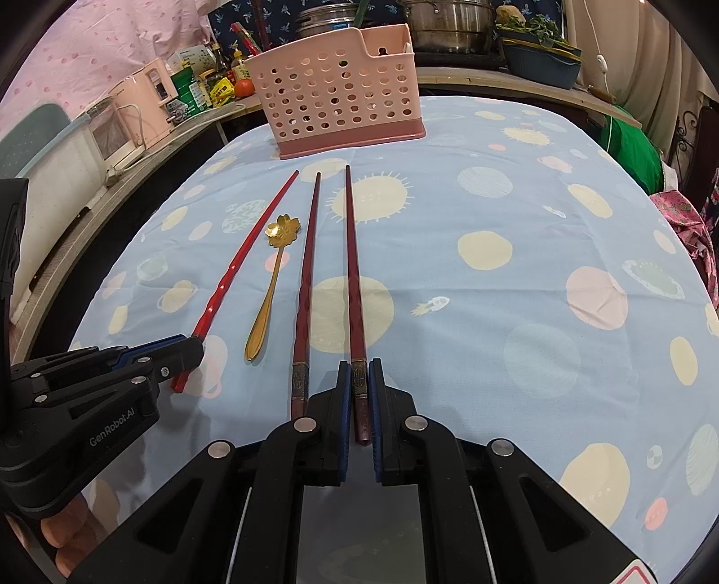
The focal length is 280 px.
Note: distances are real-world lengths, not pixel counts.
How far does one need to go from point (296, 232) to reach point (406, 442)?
173 mm

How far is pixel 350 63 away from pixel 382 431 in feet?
1.017

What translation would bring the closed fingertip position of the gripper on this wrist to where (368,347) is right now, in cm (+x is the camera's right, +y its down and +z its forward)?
(0.2, -1.4, 0.7)

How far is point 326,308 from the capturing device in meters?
0.155

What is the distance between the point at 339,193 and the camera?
0.224 meters

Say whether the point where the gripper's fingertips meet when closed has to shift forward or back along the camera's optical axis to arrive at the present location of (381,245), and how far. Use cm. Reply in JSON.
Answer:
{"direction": "forward", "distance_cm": 4.7}

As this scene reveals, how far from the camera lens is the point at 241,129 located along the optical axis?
2.154ft

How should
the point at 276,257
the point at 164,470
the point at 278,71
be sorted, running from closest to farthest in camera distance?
the point at 164,470
the point at 276,257
the point at 278,71

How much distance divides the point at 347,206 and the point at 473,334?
0.137 m

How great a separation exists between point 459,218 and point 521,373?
11.3 centimetres

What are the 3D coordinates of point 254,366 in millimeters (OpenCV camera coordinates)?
(-58, 35, 141)

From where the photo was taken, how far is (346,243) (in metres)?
0.184

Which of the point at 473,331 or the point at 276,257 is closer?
the point at 473,331

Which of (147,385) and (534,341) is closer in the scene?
(147,385)

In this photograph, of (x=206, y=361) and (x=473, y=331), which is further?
(x=206, y=361)

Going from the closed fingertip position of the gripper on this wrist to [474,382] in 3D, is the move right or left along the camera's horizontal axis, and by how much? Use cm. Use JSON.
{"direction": "right", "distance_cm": 4.9}

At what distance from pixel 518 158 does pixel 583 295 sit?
6.65 inches

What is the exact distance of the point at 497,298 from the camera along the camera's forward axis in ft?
0.445

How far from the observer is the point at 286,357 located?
0.463 feet

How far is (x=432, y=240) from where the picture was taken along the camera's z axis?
17.0 centimetres

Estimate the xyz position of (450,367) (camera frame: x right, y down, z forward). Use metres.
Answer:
(0.041, 0.030, 0.121)

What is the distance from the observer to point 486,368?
11.6 cm

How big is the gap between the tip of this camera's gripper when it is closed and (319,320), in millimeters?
42

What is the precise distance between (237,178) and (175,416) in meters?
0.291

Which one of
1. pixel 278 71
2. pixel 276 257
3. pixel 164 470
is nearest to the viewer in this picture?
pixel 164 470

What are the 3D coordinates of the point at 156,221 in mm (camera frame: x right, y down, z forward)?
(-288, -114, 301)

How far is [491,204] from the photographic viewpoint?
0.180m
